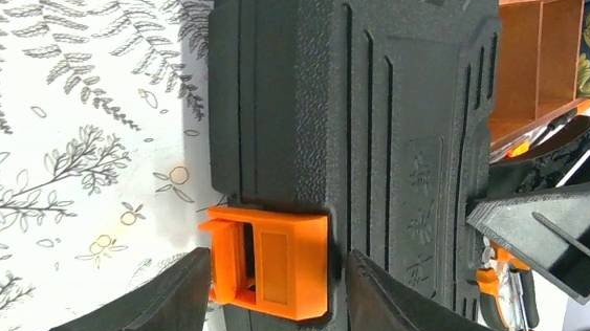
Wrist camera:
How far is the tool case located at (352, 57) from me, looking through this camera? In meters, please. 0.132 meters, roughly.
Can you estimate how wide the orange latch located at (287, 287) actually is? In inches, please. roughly 1.7 inches
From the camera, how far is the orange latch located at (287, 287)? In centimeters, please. I'd estimate 13.7 centimeters.
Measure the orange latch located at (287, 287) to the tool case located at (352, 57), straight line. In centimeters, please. They're about 7.9 centimeters apart.
